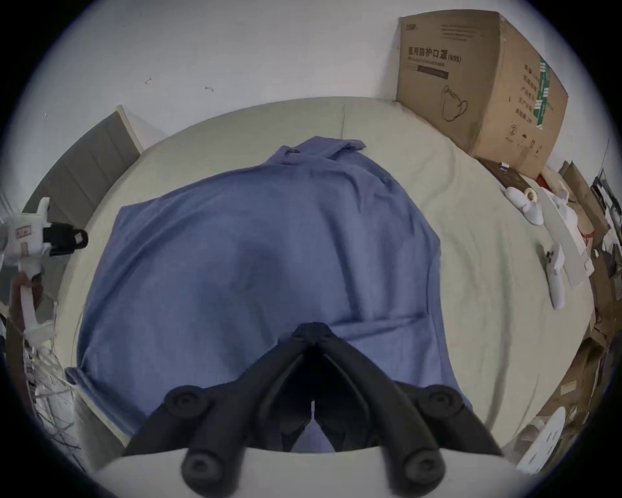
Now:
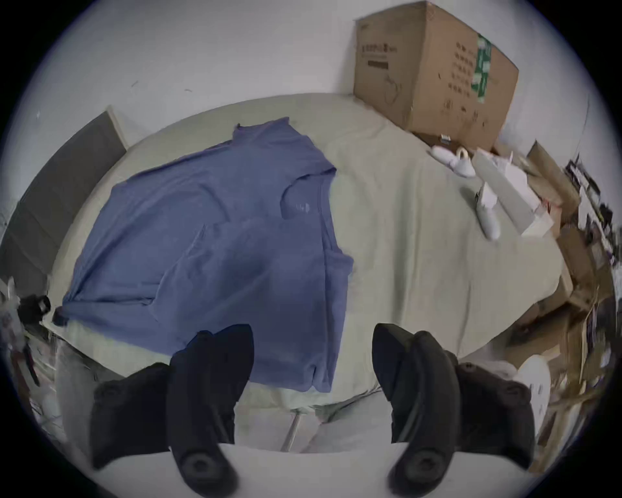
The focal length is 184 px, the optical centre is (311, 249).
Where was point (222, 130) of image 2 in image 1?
[258, 141]
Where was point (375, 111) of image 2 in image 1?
[432, 126]
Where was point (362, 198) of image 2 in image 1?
[471, 283]
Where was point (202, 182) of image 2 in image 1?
[243, 233]
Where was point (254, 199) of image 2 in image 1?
[339, 284]
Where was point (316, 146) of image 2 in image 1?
[398, 183]
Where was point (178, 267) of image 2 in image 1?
hidden
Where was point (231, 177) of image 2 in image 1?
[289, 230]
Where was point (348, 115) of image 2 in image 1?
[410, 132]
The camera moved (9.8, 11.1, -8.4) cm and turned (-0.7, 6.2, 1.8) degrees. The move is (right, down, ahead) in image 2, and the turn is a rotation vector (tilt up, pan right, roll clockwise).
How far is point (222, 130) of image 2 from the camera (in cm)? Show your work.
Same point in image 1: (258, 141)
Lens distortion: too large to triangulate
Depth by eye ≈ 46.5 cm
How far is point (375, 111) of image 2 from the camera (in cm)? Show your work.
Same point in image 1: (432, 126)
Lens distortion: too large to triangulate
Depth by eye ≈ 57.8 cm
